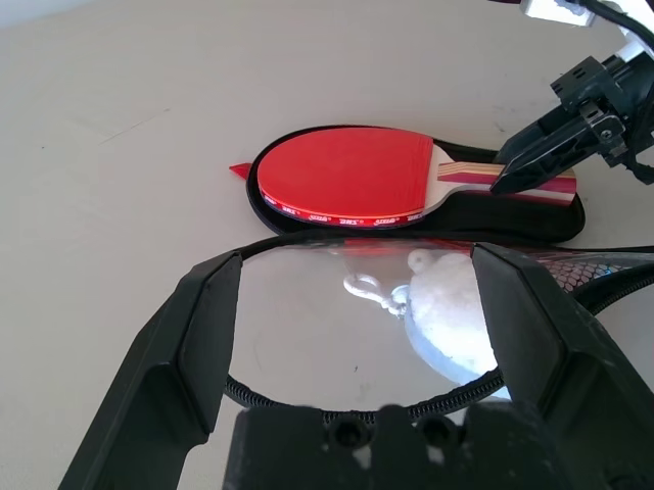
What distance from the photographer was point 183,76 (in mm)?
539

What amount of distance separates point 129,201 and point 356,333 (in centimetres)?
23.8

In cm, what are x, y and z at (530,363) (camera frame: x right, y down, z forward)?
(4.3, 2.5, 8.6)

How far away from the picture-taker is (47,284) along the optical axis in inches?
11.51

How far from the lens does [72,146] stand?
422 mm

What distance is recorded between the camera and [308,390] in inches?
9.26

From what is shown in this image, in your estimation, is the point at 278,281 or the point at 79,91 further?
the point at 79,91

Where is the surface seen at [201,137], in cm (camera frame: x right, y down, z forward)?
(-13.5, -11.8, 43.1)

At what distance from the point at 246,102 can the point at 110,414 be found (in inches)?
18.48

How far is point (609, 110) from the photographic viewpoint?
0.258 m

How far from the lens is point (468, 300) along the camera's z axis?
201mm

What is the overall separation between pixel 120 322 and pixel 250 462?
0.251 m

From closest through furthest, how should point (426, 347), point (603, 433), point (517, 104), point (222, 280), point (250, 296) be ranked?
point (603, 433)
point (222, 280)
point (426, 347)
point (250, 296)
point (517, 104)

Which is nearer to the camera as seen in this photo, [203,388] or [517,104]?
[203,388]

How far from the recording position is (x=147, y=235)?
0.327 metres

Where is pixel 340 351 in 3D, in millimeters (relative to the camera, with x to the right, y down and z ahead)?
(8, 65, 252)

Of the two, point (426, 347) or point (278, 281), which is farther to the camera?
point (278, 281)

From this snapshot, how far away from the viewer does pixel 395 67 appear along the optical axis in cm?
55.0

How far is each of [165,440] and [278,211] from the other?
0.840ft

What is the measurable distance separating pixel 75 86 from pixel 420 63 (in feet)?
1.516

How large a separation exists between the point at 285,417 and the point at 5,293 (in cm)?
31.9

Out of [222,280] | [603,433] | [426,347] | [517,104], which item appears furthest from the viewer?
[517,104]

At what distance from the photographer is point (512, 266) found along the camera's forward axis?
98mm
